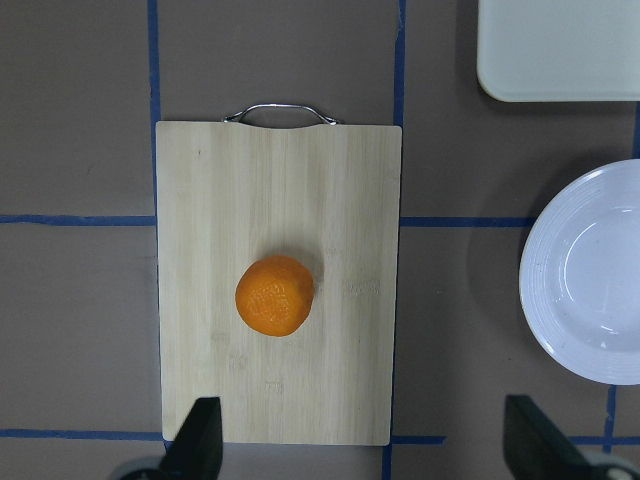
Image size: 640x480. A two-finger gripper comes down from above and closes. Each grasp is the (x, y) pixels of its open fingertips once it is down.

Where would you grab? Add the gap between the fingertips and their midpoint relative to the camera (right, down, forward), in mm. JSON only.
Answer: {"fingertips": [[231, 275], [319, 313]], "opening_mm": 90, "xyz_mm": [-46, 52, 436]}

